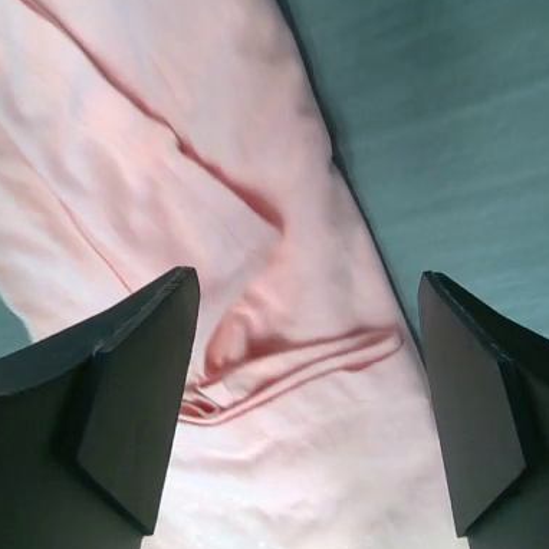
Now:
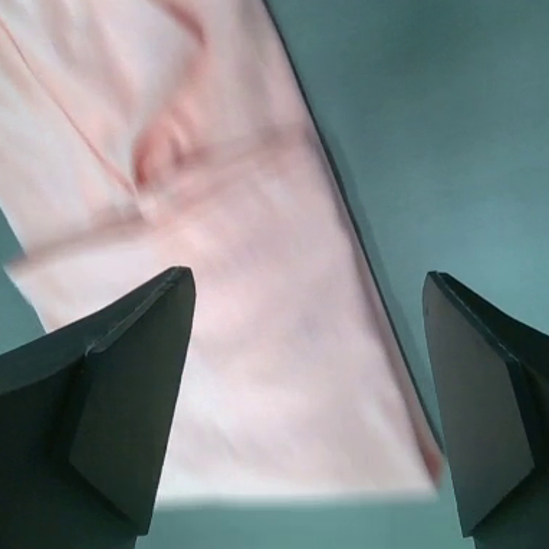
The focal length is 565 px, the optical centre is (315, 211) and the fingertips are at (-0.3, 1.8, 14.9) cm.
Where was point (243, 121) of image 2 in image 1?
[327, 313]
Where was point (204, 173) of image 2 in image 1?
[281, 361]
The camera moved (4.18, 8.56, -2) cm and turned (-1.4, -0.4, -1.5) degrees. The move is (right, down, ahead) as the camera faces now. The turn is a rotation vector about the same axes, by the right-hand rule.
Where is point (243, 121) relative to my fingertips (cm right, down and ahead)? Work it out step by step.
In image 1: (327, 313)
Lens distortion: small
Corrected for the turn = (327, 313) rotated by (1.4, 0.4, 1.5) degrees = (328, 299)
Disparity in y = 299 − 121 = 178 px
Pixels from centre = 299 − 211 = 88 px
Depth = (focal length × move down − pixels from centre × move ahead) / disparity = (565 × 8.56 − 88 × (-2)) / 178 = (4836.4 − (-176)) / 178 = 5012.4 / 178 = 28.2 cm
Right of the camera = (x − centre x) × depth / focal length = (243 − 315) × 28.2 / 565 = -3.6 cm
Down from the camera = (y − centre y) × depth / focal length = (121 − 211) × 28.2 / 565 = -4.5 cm
From the fingertips = (right, down, depth) − fingertips = (-3.6, -4.5, 28.2) − (-0.3, 1.8, 14.9) = (-3.3, -6.3, 13.3) cm
Between the fingers? no
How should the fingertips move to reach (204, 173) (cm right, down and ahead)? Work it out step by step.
In image 1: (281, 361)
Lens distortion: small
Corrected for the turn = (281, 361) rotated by (1.4, 0.4, 1.5) degrees = (281, 345)
Disparity in y = 345 − 173 = 172 px
Pixels from centre = 345 − 211 = 134 px
Depth = (focal length × move down − pixels from centre × move ahead) / disparity = (565 × 8.56 − 134 × (-2)) / 172 = (4836.4 − (-268)) / 172 = 5104.4 / 172 = 29.7 cm
Right of the camera = (x − centre x) × depth / focal length = (204 − 315) × 29.7 / 565 = -5.8 cm
Down from the camera = (y − centre y) × depth / focal length = (173 − 211) × 29.7 / 565 = -2.0 cm
From the fingertips = (right, down, depth) − fingertips = (-5.8, -2.0, 29.7) − (-0.3, 1.8, 14.9) = (-5.5, -3.8, 14.8) cm
Between the fingers? no
